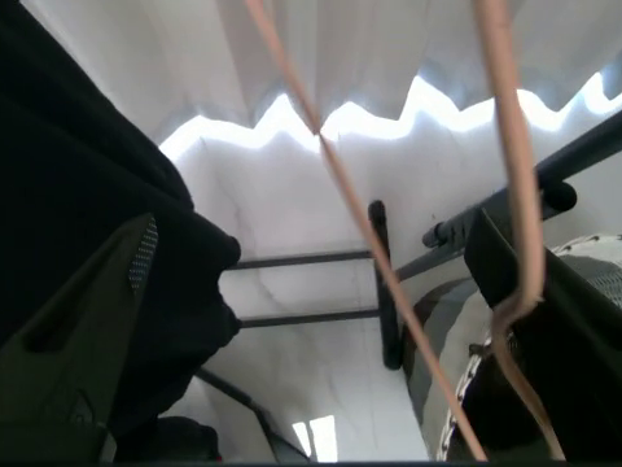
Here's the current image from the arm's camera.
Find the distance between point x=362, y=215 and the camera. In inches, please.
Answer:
42.8
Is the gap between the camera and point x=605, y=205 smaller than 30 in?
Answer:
No
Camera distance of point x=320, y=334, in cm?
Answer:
103.0
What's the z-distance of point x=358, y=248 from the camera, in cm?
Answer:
108.4
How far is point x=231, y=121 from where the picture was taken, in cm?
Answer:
108.3
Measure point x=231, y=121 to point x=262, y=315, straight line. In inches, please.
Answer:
20.1
